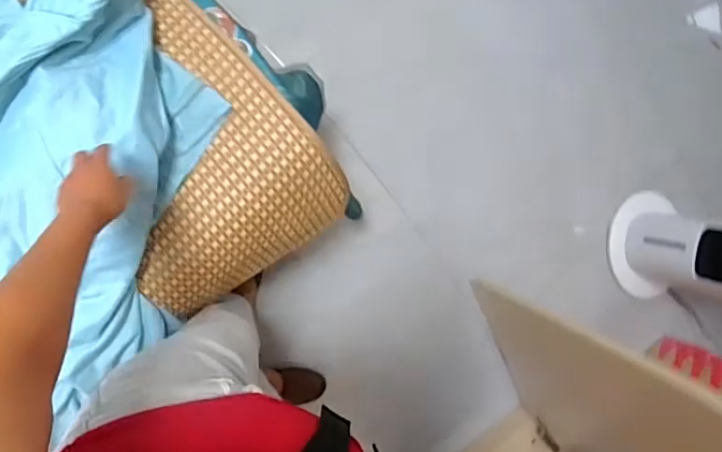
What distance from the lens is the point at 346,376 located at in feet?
4.438

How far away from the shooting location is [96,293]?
741mm

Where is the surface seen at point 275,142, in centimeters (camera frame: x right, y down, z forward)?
(-12.0, -12.1, 82.7)

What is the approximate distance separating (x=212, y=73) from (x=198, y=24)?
82 mm

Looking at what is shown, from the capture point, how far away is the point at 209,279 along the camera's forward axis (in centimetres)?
86.8

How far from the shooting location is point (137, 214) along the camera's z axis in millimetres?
742

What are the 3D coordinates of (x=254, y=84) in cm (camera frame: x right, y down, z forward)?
(-14.8, -20.8, 81.9)

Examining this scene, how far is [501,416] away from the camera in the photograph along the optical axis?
1384 mm

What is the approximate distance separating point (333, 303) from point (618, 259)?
0.753 meters

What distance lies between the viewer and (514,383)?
136.6 centimetres

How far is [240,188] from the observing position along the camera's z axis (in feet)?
2.696

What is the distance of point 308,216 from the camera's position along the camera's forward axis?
905 mm

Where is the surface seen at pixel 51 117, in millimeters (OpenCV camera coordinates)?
(-394, -153, 666)

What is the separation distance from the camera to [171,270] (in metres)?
0.828
